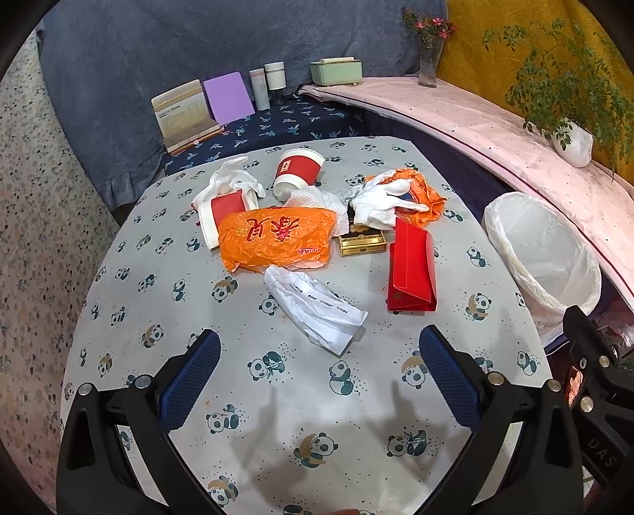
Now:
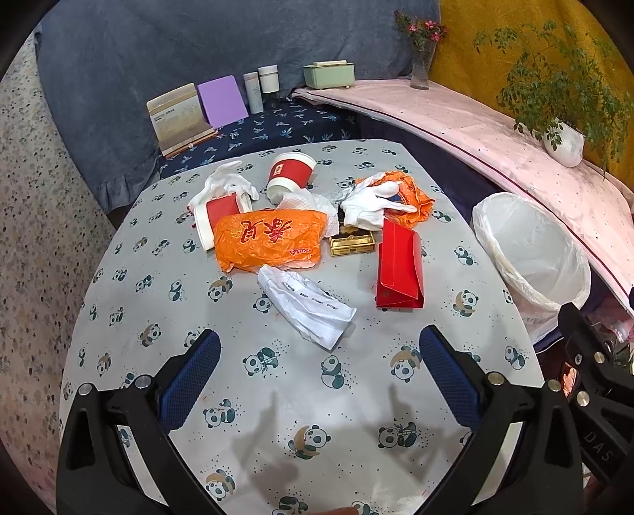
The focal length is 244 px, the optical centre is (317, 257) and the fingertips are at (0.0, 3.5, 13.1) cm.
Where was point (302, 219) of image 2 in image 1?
[310, 217]
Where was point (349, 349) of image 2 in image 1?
[358, 354]
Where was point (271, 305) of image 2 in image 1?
[278, 307]
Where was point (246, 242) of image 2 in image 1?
[252, 241]
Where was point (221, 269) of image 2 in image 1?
[226, 269]
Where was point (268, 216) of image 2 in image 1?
[275, 214]
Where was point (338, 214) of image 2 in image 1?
[347, 212]
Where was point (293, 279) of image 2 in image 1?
[301, 280]
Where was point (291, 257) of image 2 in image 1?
[299, 257]
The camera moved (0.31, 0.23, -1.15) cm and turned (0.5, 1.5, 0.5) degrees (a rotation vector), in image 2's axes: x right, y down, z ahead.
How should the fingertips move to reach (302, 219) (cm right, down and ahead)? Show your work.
In image 1: (310, 217)
Lens distortion: small
Without the rotation = (310, 217) rotated by (-0.5, -1.5, -0.5) degrees = (303, 219)
Shift in x = 303 - 302 = 1 px, too small to triangulate
Estimated depth ≈ 29.9 cm
Right of the camera = (x - centre x) * depth / focal length = (302 - 317) * 29.9 / 244 = -1.8 cm
Down from the camera = (y - centre y) * depth / focal length = (219 - 257) * 29.9 / 244 = -4.7 cm
Offset = (right, down, depth) - fingertips = (-1.8, -4.7, 29.9) - (0.0, 3.5, 13.1) = (-1.8, -8.2, 16.8) cm
Would the fingertips close on that exact spot? no
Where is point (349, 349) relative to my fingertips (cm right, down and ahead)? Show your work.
In image 1: (358, 354)
Lens distortion: small
Without the rotation = (358, 354) rotated by (-0.5, -1.5, -0.5) degrees = (352, 356)
Shift in y = 356 - 349 = 7 px, too small to triangulate
Estimated depth ≈ 22.6 cm
Right of the camera ≈ 3.1 cm
Down from the camera ≈ 9.0 cm
Offset = (right, down, depth) - fingertips = (3.1, 9.0, 22.6) - (0.0, 3.5, 13.1) = (3.1, 5.5, 9.5) cm
Would the fingertips close on that exact spot? no
